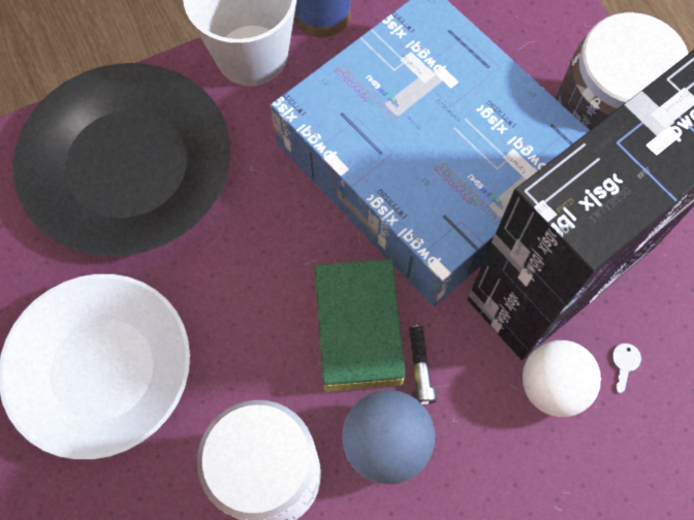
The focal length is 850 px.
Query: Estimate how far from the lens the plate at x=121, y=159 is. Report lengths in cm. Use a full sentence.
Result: The plate at x=121, y=159 sits 72.2 cm from the camera.
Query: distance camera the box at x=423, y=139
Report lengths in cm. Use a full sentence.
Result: The camera is separated from the box at x=423, y=139 by 65.6 cm.
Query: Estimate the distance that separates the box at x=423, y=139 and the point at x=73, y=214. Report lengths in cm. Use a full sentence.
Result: The distance of the box at x=423, y=139 from the point at x=73, y=214 is about 29.0 cm.
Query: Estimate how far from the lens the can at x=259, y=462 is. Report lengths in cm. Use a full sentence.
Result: From the look of it, the can at x=259, y=462 is 53.1 cm from the camera.
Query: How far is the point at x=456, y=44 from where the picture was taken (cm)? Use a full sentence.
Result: The distance between the lens and the point at x=456, y=44 is 68.6 cm.
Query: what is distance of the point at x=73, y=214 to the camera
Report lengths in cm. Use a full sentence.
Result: The depth of the point at x=73, y=214 is 69.9 cm.
